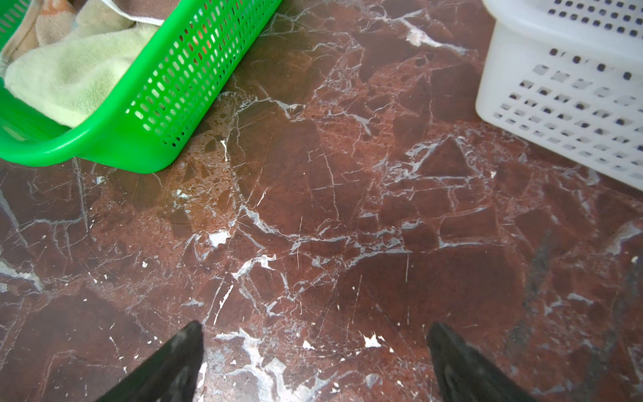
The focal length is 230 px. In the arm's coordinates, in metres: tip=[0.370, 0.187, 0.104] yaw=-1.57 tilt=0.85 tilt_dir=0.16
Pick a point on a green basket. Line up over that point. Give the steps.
Green basket: pixel (135, 134)
Going straight down, the gripper lands at: (331, 314)
Offset right in the image ≈ -0.157 m
Offset up in the image ≈ 0.133 m
Image right, in the arm's axes = (cos(yaw), sin(yaw)) = (cos(-1.57), sin(-1.57)) = (0.001, -1.000)
Image up, in the arm's axes = (-sin(yaw), cos(yaw)) = (1.000, 0.001)
Move = offset right × image right + offset up × image up = -0.157 × (0.001, -1.000) + 0.133 × (1.000, 0.001) = (0.133, 0.157) m
Goal = tip + move = (0.370, 0.187) + (0.133, 0.157) = (0.503, 0.344) m
Length of the move = √(0.133² + 0.157²) = 0.206 m
Lined up before moving (within 0.02 m)? 0.206 ≥ 0.02, so no
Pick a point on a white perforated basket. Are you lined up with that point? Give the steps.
White perforated basket: pixel (561, 92)
Going straight down, the gripper lands at: (331, 314)
Offset right in the image ≈ 0.150 m
Offset up in the image ≈ 0.120 m
Image right, in the arm's axes = (cos(yaw), sin(yaw)) = (cos(-1.57), sin(-1.57)) = (0.001, -1.000)
Image up, in the arm's axes = (-sin(yaw), cos(yaw)) = (1.000, 0.001)
Move = offset right × image right + offset up × image up = 0.150 × (0.001, -1.000) + 0.120 × (1.000, 0.001) = (0.120, -0.150) m
Goal = tip + move = (0.370, 0.187) + (0.120, -0.150) = (0.490, 0.037) m
Length of the move = √(0.120² + (-0.150)²) = 0.192 m
Lined up (within 0.02 m)? 0.192 ≥ 0.02, so no
